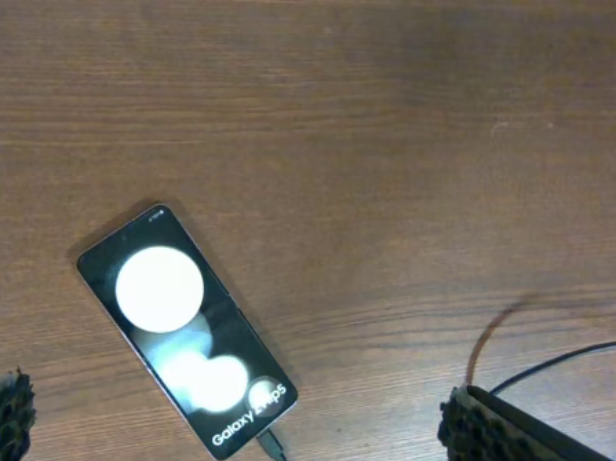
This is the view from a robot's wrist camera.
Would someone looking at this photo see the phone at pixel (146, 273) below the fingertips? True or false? False.
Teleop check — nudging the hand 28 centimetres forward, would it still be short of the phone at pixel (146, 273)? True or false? False.
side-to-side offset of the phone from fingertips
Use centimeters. left: 7
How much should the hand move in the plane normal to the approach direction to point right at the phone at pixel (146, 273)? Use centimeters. left: 7 and down: 7
